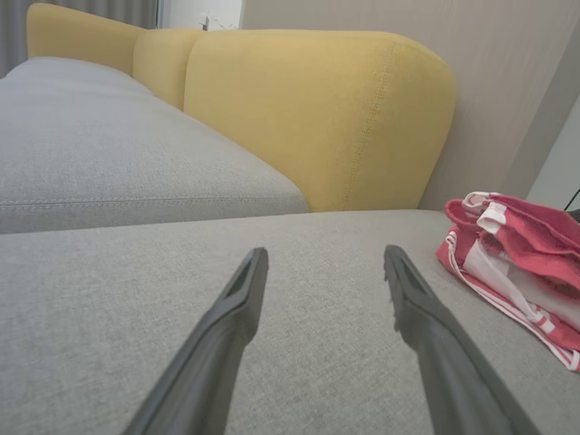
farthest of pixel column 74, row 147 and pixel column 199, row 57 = pixel column 199, row 57
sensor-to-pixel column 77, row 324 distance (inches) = 6.2
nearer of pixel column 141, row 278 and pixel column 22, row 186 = pixel column 141, row 278
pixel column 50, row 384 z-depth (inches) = 4.9
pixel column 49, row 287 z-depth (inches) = 7.1
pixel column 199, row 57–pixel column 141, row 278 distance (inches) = 50.1
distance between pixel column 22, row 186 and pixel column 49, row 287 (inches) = 10.3
